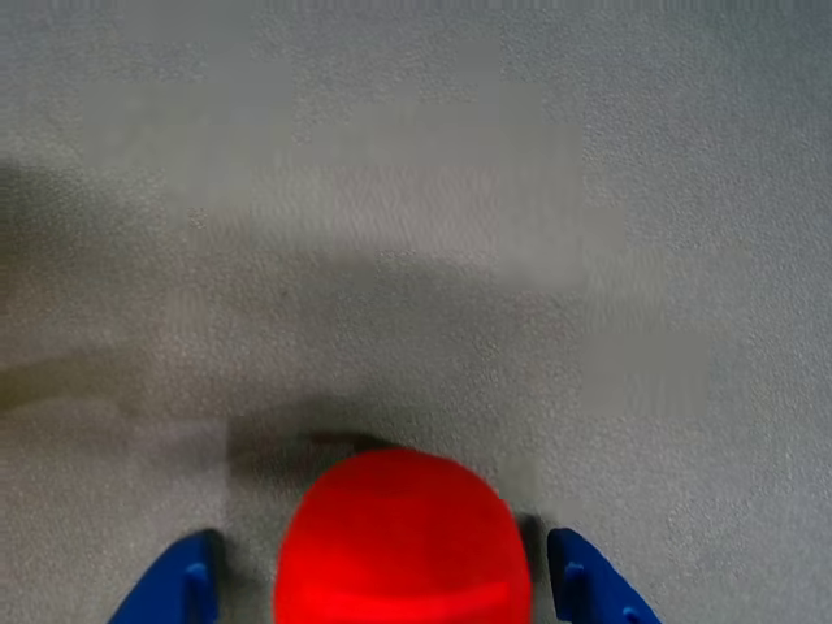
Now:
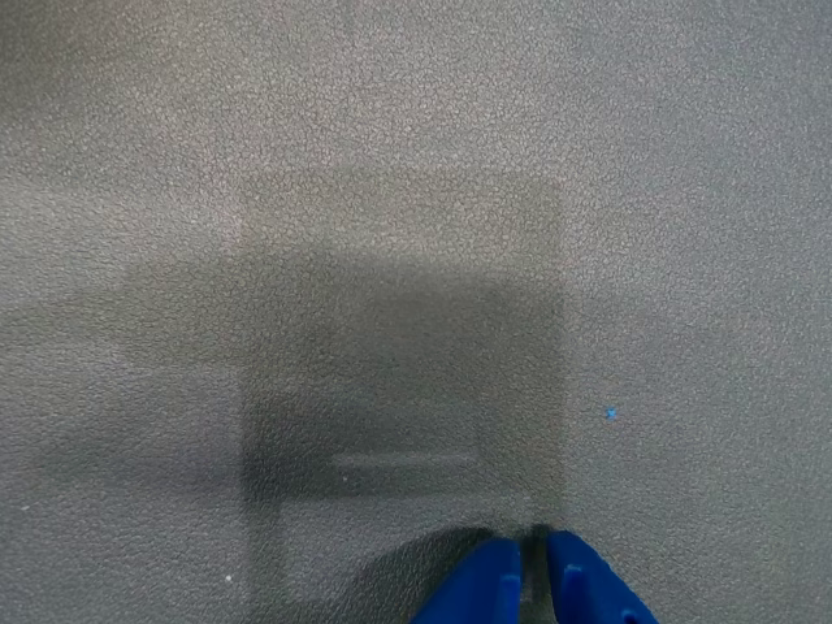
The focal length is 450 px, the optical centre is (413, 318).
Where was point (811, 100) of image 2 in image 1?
out of view
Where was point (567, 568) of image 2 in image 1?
on the gripper
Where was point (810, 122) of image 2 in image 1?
out of view
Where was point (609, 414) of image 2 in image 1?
out of view
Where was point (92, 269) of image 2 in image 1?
out of view
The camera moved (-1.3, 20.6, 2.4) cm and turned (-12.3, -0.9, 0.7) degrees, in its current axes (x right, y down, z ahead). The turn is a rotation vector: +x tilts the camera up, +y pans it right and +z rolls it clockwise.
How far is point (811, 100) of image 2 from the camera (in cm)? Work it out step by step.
In image 1: out of view, so can't triangulate
Depth by eye ≈ 8.4 cm
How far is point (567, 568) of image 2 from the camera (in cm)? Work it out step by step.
In image 1: it moves with the camera, so can't triangulate
Depth by eye ≈ 7.2 cm
